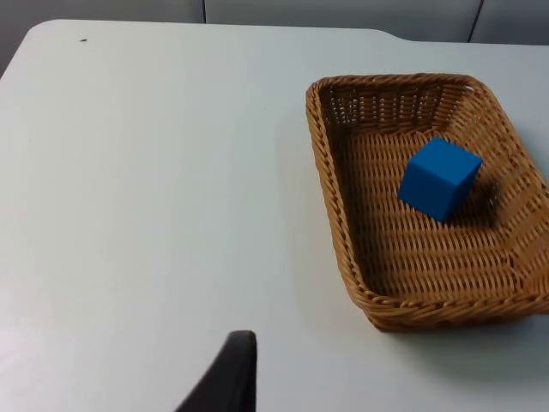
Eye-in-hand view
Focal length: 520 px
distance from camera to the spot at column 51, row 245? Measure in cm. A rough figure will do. 49 centimetres.
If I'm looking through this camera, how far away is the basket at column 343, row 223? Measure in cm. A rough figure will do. About 44 centimetres from the camera.
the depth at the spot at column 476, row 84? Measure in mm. Roughly 570 millimetres from the viewpoint.
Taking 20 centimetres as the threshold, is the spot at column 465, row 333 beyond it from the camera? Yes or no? yes
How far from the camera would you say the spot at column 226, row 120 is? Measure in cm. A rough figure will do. 62 centimetres from the camera.
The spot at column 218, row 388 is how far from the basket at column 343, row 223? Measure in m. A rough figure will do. Estimated: 0.36 metres.
